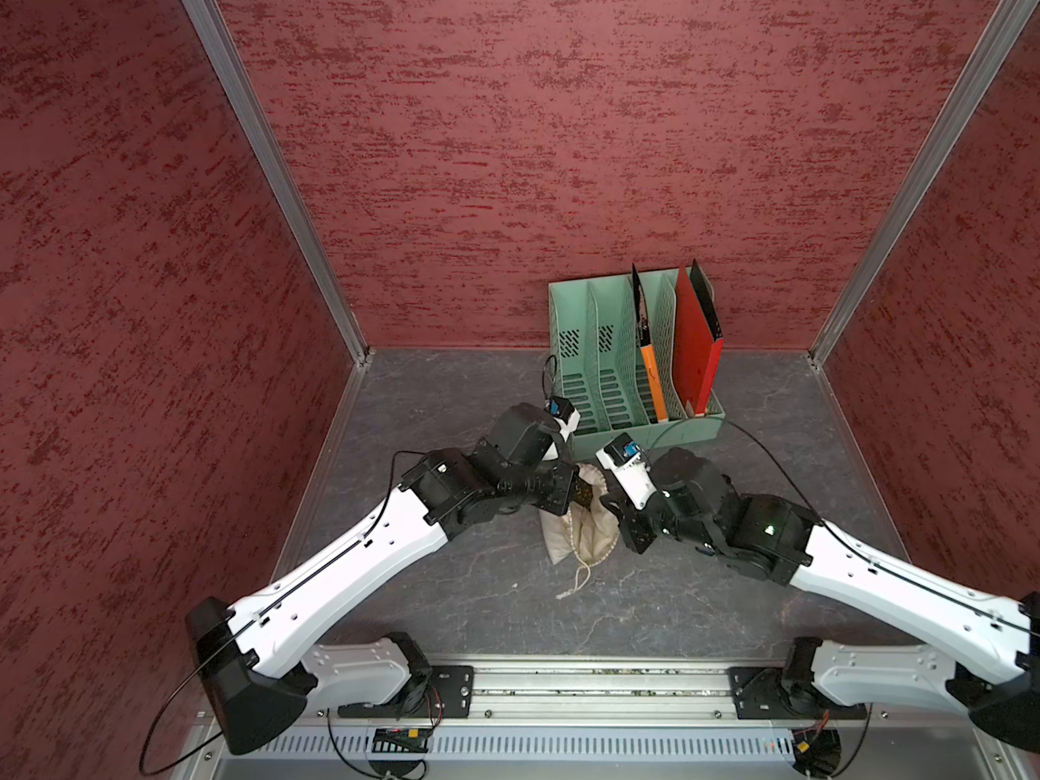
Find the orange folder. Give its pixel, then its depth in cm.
(639, 295), 90.7 cm
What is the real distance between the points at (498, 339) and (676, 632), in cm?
78.9
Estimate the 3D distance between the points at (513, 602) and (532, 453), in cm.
44.0
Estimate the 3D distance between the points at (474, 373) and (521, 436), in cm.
71.1
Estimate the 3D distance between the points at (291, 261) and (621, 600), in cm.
91.9
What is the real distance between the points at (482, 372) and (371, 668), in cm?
73.0
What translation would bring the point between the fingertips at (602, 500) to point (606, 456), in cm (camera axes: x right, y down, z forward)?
-0.1, -7.7, -9.3
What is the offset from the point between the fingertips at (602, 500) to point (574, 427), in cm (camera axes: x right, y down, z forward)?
-4.2, -11.2, -5.4
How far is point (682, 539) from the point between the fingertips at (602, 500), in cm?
16.4
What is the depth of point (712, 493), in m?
0.509
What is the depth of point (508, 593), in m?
0.854
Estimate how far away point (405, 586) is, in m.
0.863
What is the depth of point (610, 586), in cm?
86.5
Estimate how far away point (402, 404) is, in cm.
112.6
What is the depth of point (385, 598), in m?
0.851
